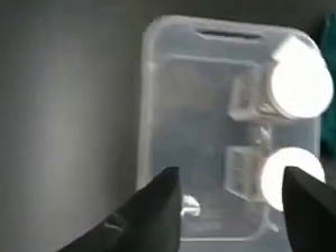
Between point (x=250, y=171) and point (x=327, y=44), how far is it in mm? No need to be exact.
My estimate is 175 mm.
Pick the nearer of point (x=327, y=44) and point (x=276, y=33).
That would be point (x=276, y=33).
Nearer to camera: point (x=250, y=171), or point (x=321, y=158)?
point (x=250, y=171)
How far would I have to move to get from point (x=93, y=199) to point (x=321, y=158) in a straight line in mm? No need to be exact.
About 229 mm apart.
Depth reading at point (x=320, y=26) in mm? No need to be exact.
Depth: 367 mm.
